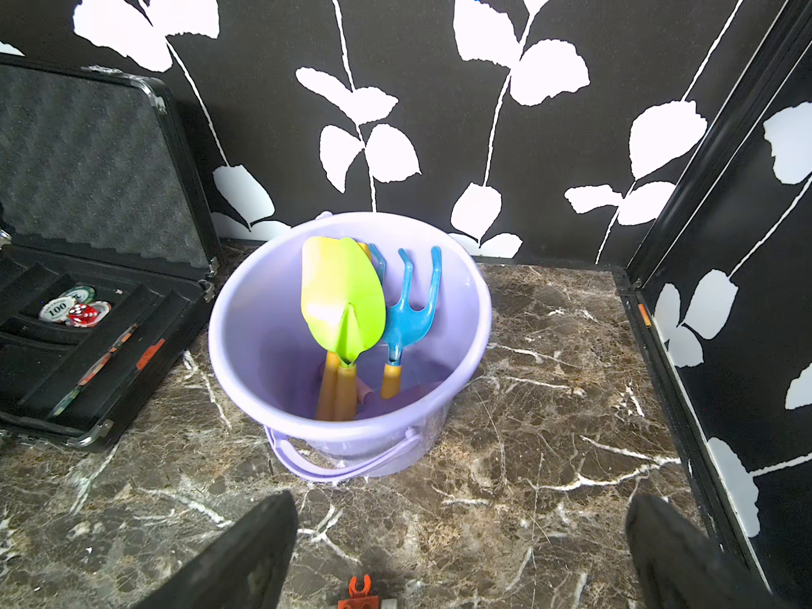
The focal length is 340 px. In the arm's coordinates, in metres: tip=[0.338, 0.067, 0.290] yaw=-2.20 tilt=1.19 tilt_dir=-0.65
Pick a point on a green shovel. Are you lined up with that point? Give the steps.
Green shovel: at (344, 311)
Going straight down, the gripper lands at: (440, 596)
Error right in the picture ≈ -0.099 m
Error up in the picture ≈ 0.183 m
Picture right, in the arm's axes = (cos(yaw), sin(yaw)) = (cos(-2.20), sin(-2.20)) = (-0.589, -0.808)
Picture up, in the arm's axes = (-sin(yaw), cos(yaw)) = (0.808, -0.589)
Move = error right · picture right + error up · picture up = -0.099 · (-0.589, -0.808) + 0.183 · (0.808, -0.589) = (0.206, -0.028) m
Goal = tip + move = (0.338, 0.067) + (0.206, -0.028) = (0.544, 0.039) m
Length of the move = √(0.206² + (-0.028)²) = 0.208 m
Lined up (within 0.02 m)? 0.208 ≥ 0.02, so no
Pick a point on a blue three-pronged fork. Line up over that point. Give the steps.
Blue three-pronged fork: at (410, 316)
Going straight down, the gripper lands at: (440, 596)
Error right in the picture ≈ -0.041 m
Error up in the picture ≈ 0.202 m
Picture right, in the arm's axes = (cos(yaw), sin(yaw)) = (cos(-2.20), sin(-2.20)) = (-0.589, -0.808)
Picture up, in the arm's axes = (-sin(yaw), cos(yaw)) = (0.808, -0.589)
Move = error right · picture right + error up · picture up = -0.041 · (-0.589, -0.808) + 0.202 · (0.808, -0.589) = (0.187, -0.086) m
Goal = tip + move = (0.338, 0.067) + (0.187, -0.086) = (0.525, -0.019) m
Length of the move = √(0.187² + (-0.086)²) = 0.206 m
Lined up to begin with (within 0.02 m)? 0.206 ≥ 0.02, so no
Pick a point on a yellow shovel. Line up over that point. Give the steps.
Yellow shovel: at (318, 252)
Going straight down, the gripper lands at: (440, 596)
Error right in the picture ≈ -0.127 m
Error up in the picture ≈ 0.223 m
Picture right, in the arm's axes = (cos(yaw), sin(yaw)) = (cos(-2.20), sin(-2.20)) = (-0.589, -0.808)
Picture up, in the arm's axes = (-sin(yaw), cos(yaw)) = (0.808, -0.589)
Move = error right · picture right + error up · picture up = -0.127 · (-0.589, -0.808) + 0.223 · (0.808, -0.589) = (0.255, -0.029) m
Goal = tip + move = (0.338, 0.067) + (0.255, -0.029) = (0.593, 0.038) m
Length of the move = √(0.255² + (-0.029)²) = 0.257 m
Lined up to begin with (within 0.02 m)? 0.257 ≥ 0.02, so no
